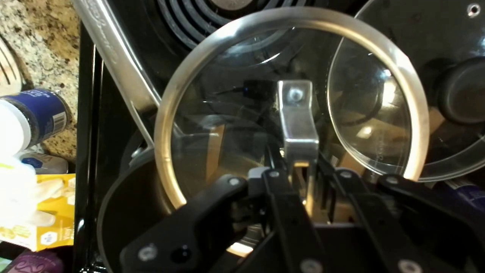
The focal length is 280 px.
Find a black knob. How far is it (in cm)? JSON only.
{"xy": [460, 91], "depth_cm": 21.1}
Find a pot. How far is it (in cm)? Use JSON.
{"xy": [128, 212], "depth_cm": 26.1}
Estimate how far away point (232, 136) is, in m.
0.18
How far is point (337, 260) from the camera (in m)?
0.07
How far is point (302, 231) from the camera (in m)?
0.08
